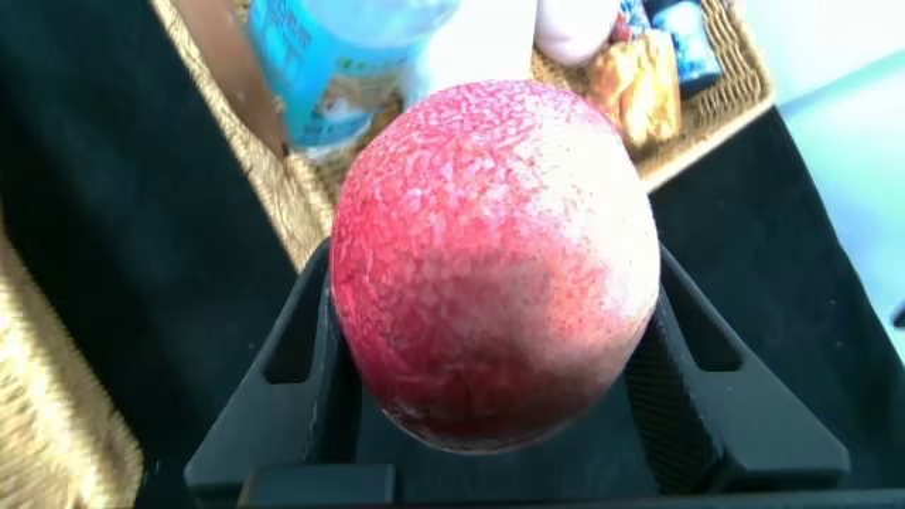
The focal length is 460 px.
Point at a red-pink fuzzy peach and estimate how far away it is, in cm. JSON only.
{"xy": [494, 262], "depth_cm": 7.2}
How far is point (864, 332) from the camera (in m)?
0.475
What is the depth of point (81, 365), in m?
0.144
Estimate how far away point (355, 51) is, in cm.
14.9
